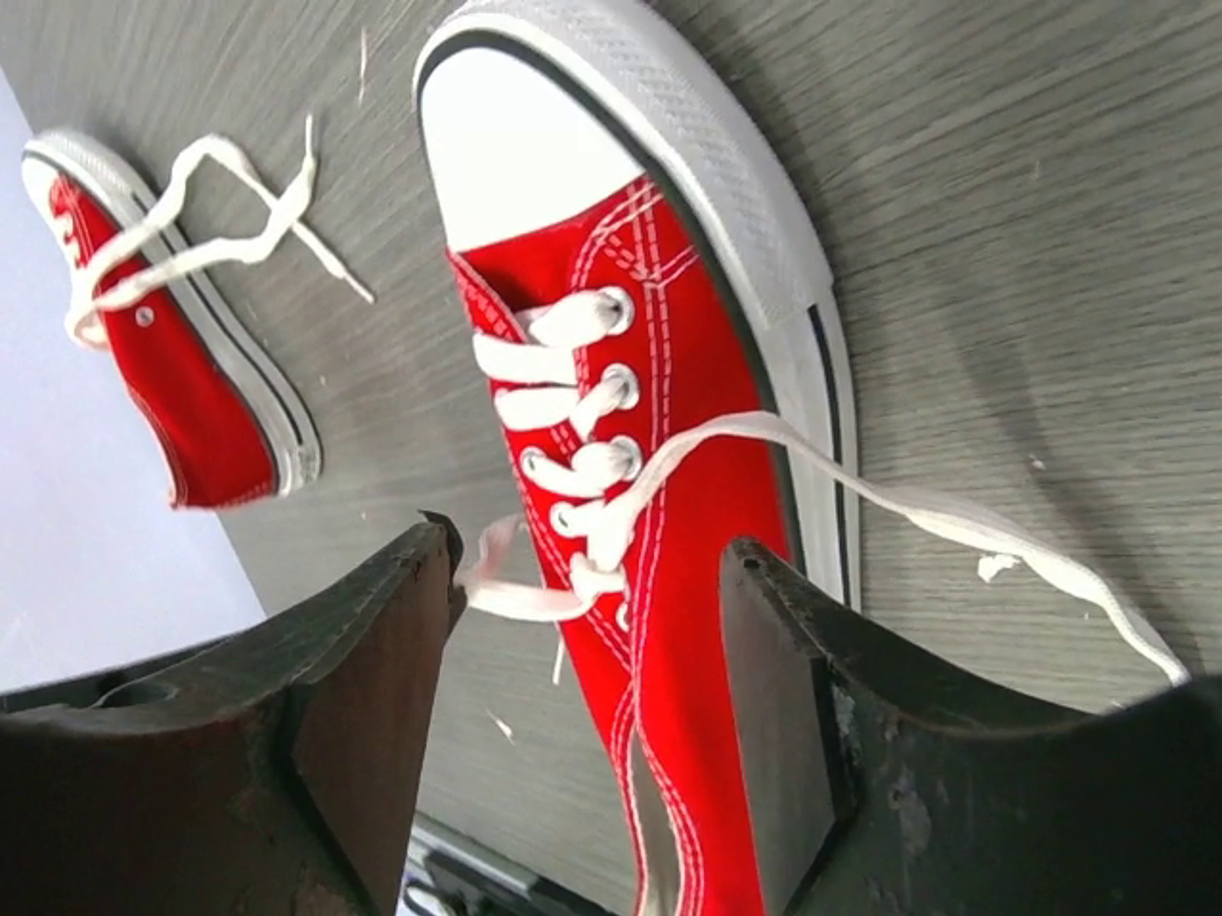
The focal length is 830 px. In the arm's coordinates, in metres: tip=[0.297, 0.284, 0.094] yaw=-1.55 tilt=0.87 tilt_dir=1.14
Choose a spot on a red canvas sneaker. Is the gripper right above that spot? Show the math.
Red canvas sneaker: at (641, 266)
Spot straight below the gripper: (714, 479)
Error right in the image ≈ -0.023 m
Error up in the image ≈ 0.039 m
Image right, in the arm's axes = (cos(yaw), sin(yaw)) = (cos(-1.55), sin(-1.55)) = (0.021, -1.000)
Image up, in the arm's axes = (-sin(yaw), cos(yaw)) = (1.000, 0.021)
Move = error right × image right + error up × image up = -0.023 × (0.021, -1.000) + 0.039 × (1.000, 0.021) = (0.039, 0.024) m
Goal = tip + move = (0.297, 0.284) + (0.039, 0.024) = (0.336, 0.308) m
Length of the move = √(0.039² + 0.024²) = 0.046 m
Lined up (within 0.02 m)? 0.046 ≥ 0.02, so no
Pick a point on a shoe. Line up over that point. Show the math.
Shoe: at (150, 314)
Spot straight below the gripper: (714, 479)
Error right in the image ≈ -0.340 m
Error up in the image ≈ -0.056 m (measured parallel to the ground, though from here the point appears above the landing spot)
Image right, in the arm's axes = (cos(yaw), sin(yaw)) = (cos(-1.55), sin(-1.55)) = (0.021, -1.000)
Image up, in the arm's axes = (-sin(yaw), cos(yaw)) = (1.000, 0.021)
Move = error right × image right + error up × image up = -0.340 × (0.021, -1.000) + (-0.056) × (1.000, 0.021) = (-0.063, 0.339) m
Goal = tip + move = (0.297, 0.284) + (-0.063, 0.339) = (0.234, 0.623) m
Length of the move = √((-0.063)² + 0.339²) = 0.345 m
Lined up to begin with (within 0.02 m)? 0.345 ≥ 0.02, so no
